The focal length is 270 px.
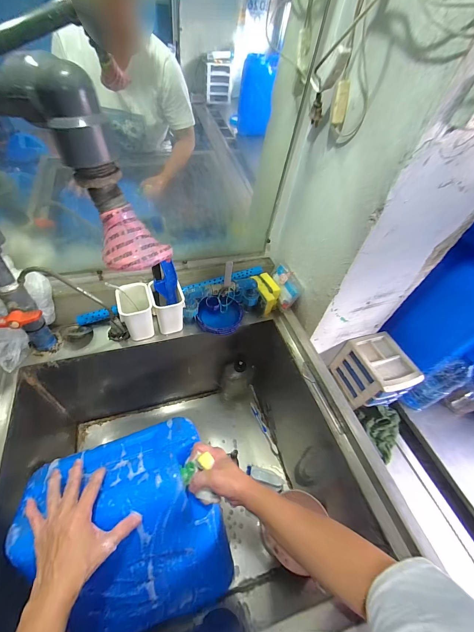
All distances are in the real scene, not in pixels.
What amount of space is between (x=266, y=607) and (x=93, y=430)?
68.5cm

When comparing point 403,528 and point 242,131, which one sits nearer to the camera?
point 403,528

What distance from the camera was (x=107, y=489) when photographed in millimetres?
436

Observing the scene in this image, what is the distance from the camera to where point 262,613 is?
26.87 inches

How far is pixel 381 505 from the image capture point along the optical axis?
50.0 cm

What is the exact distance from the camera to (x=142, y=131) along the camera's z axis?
108.1 centimetres

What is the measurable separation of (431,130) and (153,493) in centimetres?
65.6

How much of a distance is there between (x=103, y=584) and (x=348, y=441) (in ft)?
1.639

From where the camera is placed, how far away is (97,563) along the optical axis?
1.141ft

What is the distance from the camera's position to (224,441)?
0.921 m

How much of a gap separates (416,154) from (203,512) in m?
0.665

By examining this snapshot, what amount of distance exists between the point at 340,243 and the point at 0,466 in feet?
2.500

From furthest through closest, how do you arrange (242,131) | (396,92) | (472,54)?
1. (242,131)
2. (396,92)
3. (472,54)

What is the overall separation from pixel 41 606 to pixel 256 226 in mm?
761

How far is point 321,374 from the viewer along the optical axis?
2.072ft

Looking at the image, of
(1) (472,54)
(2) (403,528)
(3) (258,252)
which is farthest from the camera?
(3) (258,252)

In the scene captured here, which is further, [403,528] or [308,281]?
[308,281]

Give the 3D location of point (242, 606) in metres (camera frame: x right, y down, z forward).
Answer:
(0.010, 0.720, 0.680)

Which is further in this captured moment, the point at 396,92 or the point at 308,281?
the point at 308,281

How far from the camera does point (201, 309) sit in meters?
0.726

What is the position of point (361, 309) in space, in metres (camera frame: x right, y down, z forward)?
(0.311, -0.017, 0.710)

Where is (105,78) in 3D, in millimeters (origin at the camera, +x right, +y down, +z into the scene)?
(-315, -563, 617)

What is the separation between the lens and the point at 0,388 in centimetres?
53.8
